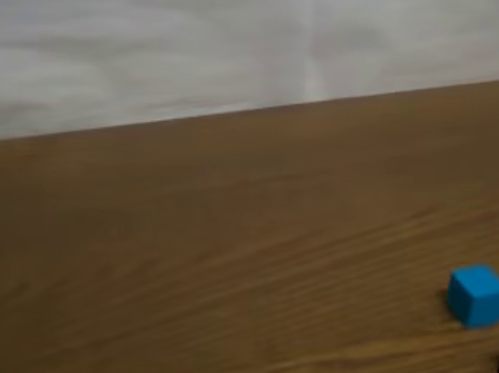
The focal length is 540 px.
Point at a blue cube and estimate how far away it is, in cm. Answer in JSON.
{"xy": [478, 292], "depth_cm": 33.7}
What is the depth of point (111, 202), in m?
0.487
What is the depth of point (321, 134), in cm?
60.3
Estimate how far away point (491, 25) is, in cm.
70.7
